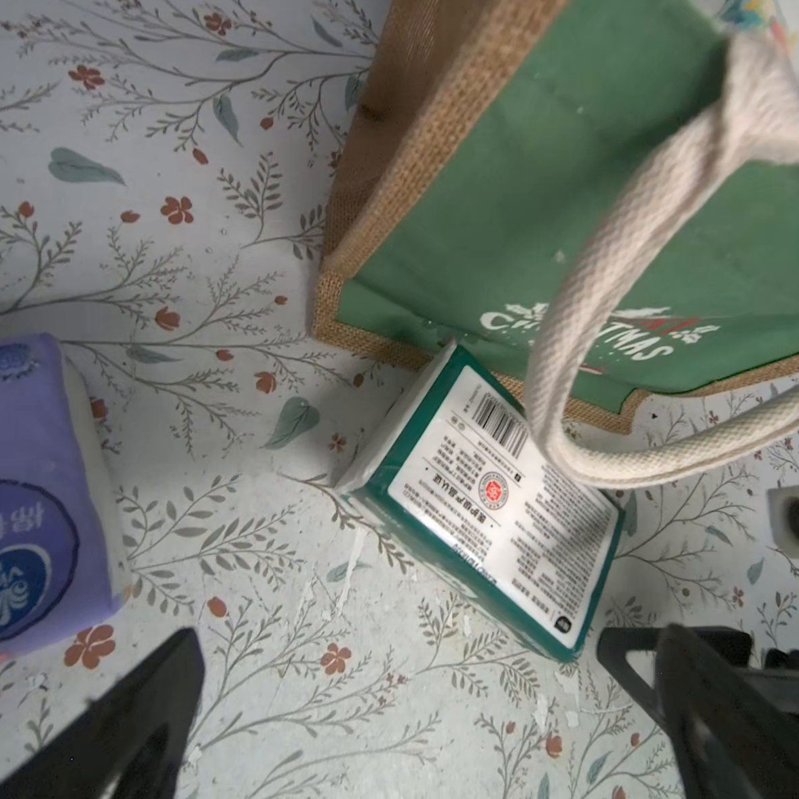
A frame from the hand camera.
How far does the dark green-and-white pack at x=489, y=508 sit to either side of the jaws in inches? -> 1.2 to the right
What depth would a depth sensor at the camera report for the dark green-and-white pack at x=489, y=508 in inches? Leave out the unit. -> 8.8
